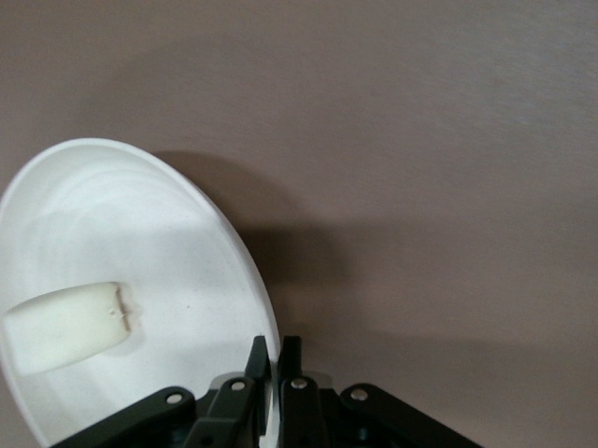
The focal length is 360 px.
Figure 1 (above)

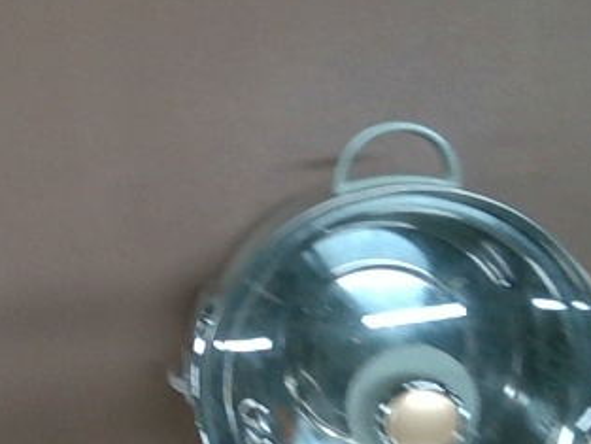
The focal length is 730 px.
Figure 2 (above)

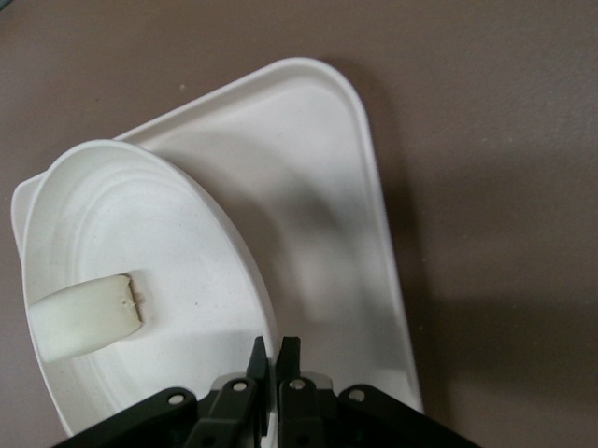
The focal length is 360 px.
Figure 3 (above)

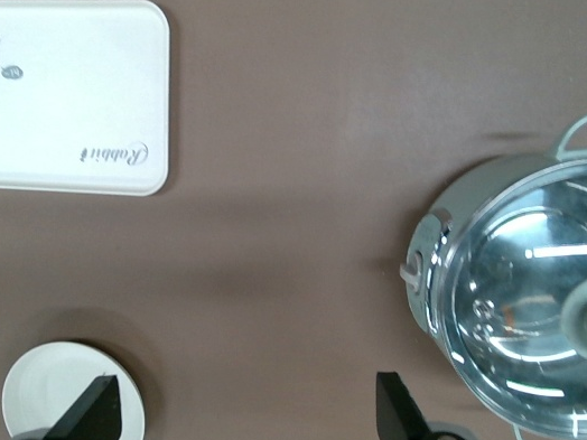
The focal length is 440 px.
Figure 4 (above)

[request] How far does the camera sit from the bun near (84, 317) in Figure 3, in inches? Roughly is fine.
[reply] I'd estimate 8 inches.
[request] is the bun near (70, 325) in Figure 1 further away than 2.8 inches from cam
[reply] Yes.
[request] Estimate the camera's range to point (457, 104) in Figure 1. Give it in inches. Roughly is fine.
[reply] 6 inches from the camera.
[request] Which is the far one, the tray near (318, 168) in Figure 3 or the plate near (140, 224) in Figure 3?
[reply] The plate, I'd say.
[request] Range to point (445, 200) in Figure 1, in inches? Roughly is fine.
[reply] Its depth is about 6 inches.
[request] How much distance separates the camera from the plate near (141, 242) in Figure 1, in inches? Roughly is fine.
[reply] About 7 inches from the camera.
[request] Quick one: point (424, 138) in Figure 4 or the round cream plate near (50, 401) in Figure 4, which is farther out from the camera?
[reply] The round cream plate near (50, 401) in Figure 4.
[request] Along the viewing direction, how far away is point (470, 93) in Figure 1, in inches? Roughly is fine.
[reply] It's 6 inches away.
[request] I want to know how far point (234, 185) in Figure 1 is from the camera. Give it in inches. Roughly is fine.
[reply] Approximately 7 inches.
